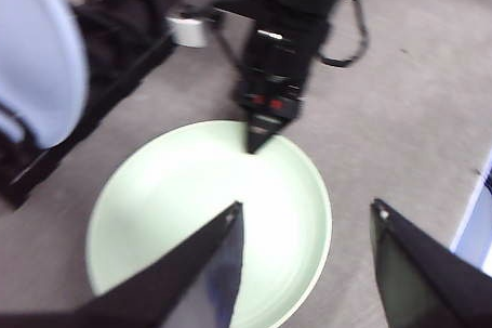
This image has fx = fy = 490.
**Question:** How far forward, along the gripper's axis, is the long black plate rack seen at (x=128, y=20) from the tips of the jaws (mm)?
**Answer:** 390 millimetres

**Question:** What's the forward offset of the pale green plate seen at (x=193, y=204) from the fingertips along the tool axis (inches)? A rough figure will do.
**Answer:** 11 inches

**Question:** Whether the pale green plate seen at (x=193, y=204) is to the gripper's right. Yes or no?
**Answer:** no

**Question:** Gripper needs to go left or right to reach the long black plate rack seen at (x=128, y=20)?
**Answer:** left

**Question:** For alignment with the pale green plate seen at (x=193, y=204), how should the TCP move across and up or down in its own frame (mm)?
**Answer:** left by 105 millimetres, down by 159 millimetres

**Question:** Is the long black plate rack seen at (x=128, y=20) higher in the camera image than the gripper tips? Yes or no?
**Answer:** yes

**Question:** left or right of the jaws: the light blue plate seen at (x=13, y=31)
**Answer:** left

